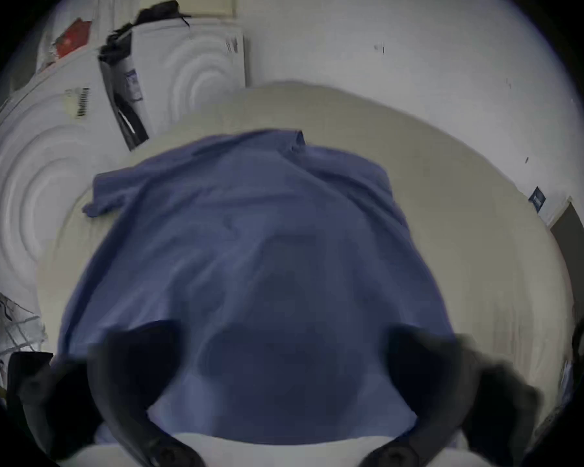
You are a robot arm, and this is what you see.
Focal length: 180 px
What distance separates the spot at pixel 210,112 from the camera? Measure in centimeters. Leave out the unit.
37.5

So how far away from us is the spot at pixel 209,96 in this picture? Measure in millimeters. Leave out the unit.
535

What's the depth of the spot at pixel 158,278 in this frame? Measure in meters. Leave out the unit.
0.143

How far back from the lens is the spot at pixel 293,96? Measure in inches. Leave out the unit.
18.7

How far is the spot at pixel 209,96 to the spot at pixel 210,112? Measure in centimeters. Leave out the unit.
28.9

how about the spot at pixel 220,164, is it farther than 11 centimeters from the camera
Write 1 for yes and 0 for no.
1

